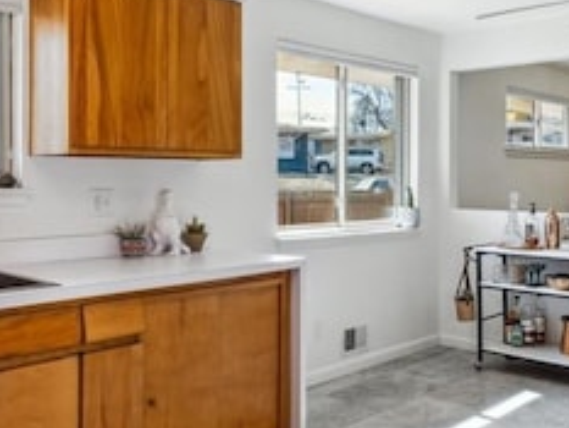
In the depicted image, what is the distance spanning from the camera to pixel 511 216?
509 cm

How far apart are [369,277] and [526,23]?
2.02 meters

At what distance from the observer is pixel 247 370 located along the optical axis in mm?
3130

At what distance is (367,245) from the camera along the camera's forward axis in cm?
484

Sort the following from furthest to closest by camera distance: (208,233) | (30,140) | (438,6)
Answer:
(438,6), (208,233), (30,140)

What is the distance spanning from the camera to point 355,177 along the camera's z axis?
195 inches

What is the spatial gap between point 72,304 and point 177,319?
0.47 m

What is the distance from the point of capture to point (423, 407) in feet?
13.3

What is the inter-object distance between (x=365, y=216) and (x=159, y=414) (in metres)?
2.62

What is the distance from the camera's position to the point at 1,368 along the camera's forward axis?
2.30 metres

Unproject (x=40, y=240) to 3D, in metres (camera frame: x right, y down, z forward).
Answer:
(-1.04, 0.11, 3.08)

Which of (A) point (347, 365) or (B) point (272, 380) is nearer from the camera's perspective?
(B) point (272, 380)

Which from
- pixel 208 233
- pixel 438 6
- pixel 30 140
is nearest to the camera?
pixel 30 140

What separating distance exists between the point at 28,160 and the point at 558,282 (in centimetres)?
328

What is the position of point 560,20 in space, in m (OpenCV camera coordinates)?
(1.79, -1.26, 4.73)

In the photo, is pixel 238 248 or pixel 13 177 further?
pixel 238 248

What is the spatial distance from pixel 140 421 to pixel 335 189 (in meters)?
2.44

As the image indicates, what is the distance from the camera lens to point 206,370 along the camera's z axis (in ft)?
9.69

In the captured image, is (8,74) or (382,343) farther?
(382,343)

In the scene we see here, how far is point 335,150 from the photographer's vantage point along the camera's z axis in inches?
188

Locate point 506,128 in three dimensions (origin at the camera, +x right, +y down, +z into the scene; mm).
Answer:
(1850, -718, 6090)

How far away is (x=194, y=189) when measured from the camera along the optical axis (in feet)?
12.2

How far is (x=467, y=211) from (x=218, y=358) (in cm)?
293
